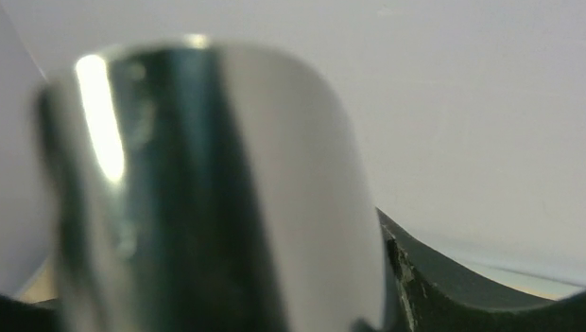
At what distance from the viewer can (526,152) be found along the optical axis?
0.395 m

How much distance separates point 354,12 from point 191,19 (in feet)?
0.585

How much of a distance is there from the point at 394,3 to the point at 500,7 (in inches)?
3.30

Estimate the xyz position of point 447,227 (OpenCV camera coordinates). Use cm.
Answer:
(19.1, 7.6, 50.1)

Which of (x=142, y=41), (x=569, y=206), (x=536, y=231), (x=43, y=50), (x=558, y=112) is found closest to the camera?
(x=558, y=112)

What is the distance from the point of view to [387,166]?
47.2 cm

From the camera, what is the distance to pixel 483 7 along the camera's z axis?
1.068ft

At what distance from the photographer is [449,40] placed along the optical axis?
13.88 inches

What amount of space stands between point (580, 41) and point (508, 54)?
0.052 meters

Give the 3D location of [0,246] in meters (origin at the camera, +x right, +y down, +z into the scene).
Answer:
(-0.408, 0.112, 0.575)

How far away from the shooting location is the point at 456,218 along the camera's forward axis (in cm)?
48.5

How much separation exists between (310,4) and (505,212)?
30.9 cm

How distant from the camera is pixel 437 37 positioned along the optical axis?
1.168ft

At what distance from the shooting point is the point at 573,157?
0.380m

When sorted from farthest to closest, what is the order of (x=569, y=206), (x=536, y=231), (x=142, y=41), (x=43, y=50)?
(x=43, y=50), (x=142, y=41), (x=536, y=231), (x=569, y=206)

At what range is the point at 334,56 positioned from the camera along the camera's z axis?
1.334 feet

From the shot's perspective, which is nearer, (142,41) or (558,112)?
(558,112)

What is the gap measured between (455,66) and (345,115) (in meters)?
0.126

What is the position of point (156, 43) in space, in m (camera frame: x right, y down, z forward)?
(-0.157, -0.142, 0.479)

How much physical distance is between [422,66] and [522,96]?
0.091m

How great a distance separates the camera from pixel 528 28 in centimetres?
32.2

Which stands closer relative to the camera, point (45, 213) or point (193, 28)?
point (193, 28)

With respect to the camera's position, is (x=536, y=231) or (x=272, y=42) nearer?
(x=272, y=42)
